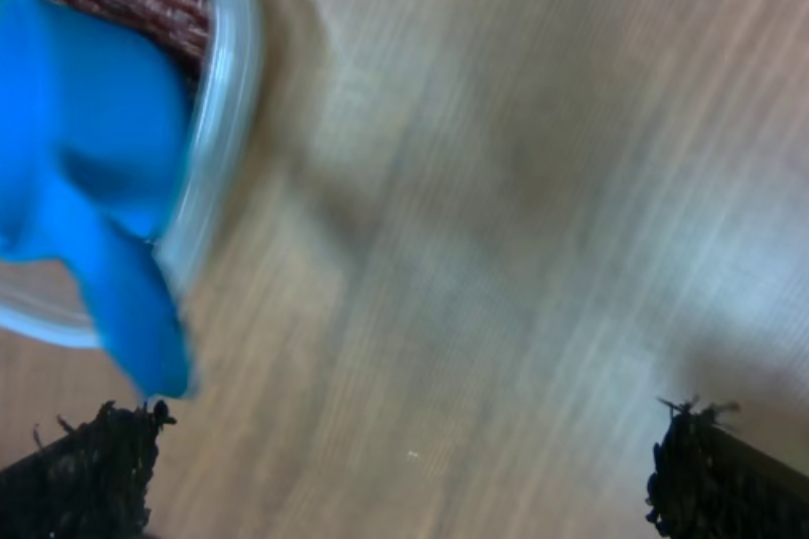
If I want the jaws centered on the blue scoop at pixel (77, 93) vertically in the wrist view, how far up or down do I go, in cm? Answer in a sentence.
Seen from the wrist camera, the blue scoop sits off the gripper axis vertically, at 5.0 centimetres up.

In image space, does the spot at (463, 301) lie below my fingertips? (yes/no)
No.

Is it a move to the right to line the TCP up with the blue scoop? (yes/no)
no

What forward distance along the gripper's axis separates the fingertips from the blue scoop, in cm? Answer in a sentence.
In the gripper's forward direction, the gap from the tips to the blue scoop measures 7.9 centimetres.

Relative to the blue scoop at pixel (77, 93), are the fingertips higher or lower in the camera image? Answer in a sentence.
In the camera image, the fingertips appear lower than the blue scoop at pixel (77, 93).

